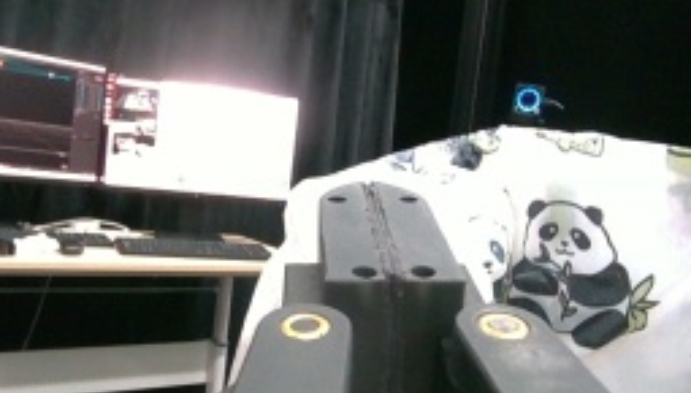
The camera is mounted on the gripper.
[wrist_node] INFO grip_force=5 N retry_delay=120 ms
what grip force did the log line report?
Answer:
5 N
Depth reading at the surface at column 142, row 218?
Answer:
1.97 m
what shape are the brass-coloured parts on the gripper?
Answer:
They're round rings.
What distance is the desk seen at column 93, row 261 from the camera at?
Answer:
1.37 m
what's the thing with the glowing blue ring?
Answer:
It looks like a small dark device, possibly a camera, with a ring of blue light on its front.
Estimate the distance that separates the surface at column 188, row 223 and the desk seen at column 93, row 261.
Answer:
0.70 m
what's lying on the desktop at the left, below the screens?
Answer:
a dark keyboard
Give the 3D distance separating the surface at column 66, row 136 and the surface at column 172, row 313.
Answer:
0.70 m
